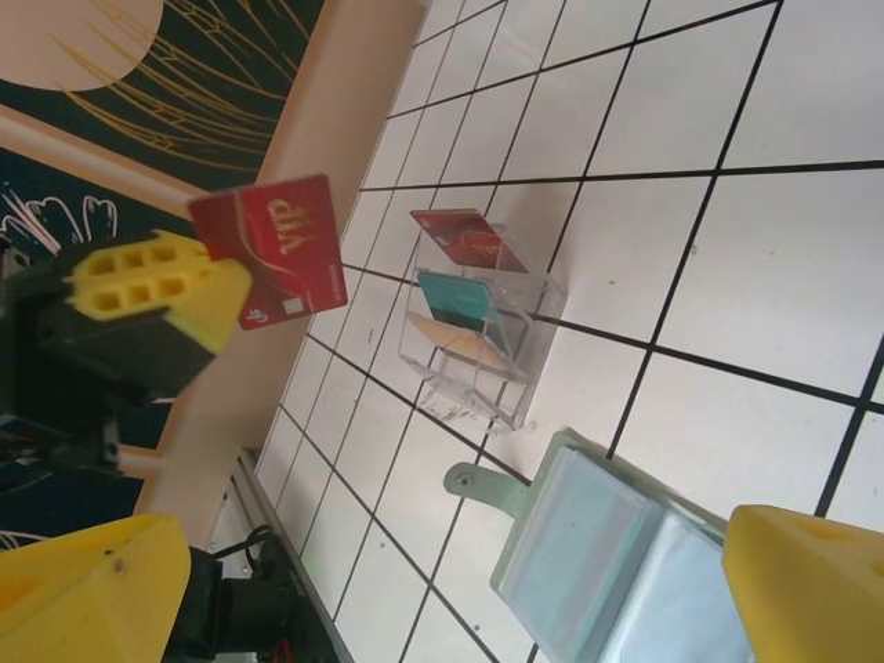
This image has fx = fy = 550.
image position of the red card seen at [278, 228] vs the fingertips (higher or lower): Higher
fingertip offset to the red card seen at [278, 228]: Left by 7.2cm, up by 1.0cm, forward by 16.0cm
